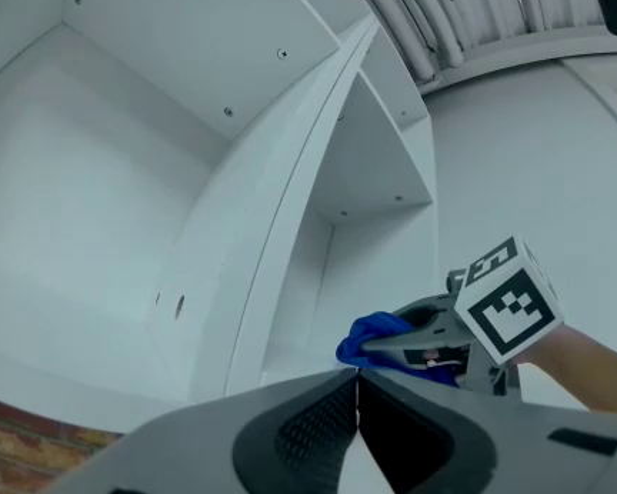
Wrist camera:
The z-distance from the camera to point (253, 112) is 29.3 centimetres.
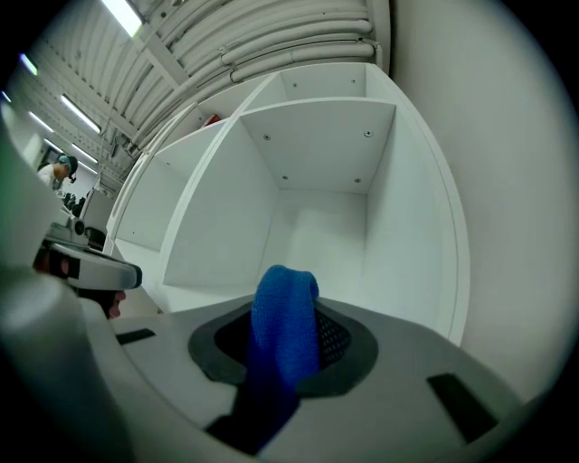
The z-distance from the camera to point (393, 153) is 15.9 centimetres.
